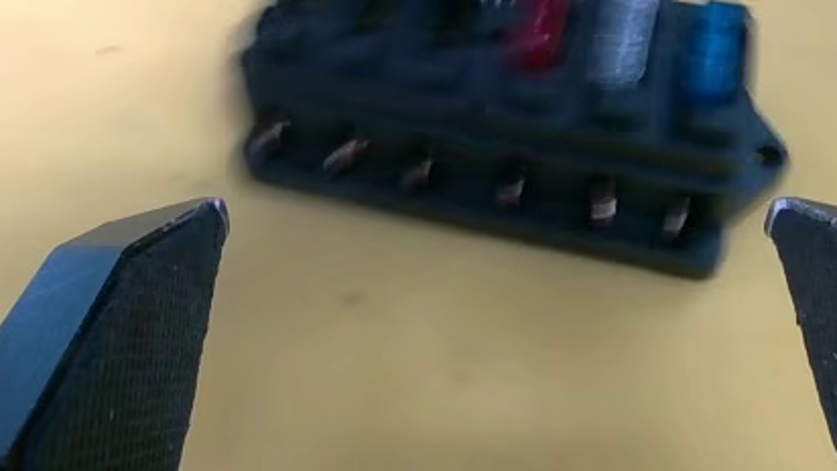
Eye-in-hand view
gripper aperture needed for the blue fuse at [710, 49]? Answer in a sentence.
Width-wise, the blue fuse at [710, 49] comes in at 1.1 centimetres.
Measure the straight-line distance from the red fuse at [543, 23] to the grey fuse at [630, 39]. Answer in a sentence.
The straight-line distance between the red fuse at [543, 23] and the grey fuse at [630, 39] is 1.6 centimetres.
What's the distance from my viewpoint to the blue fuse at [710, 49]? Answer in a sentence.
The image puts the blue fuse at [710, 49] at a depth of 14.3 centimetres.
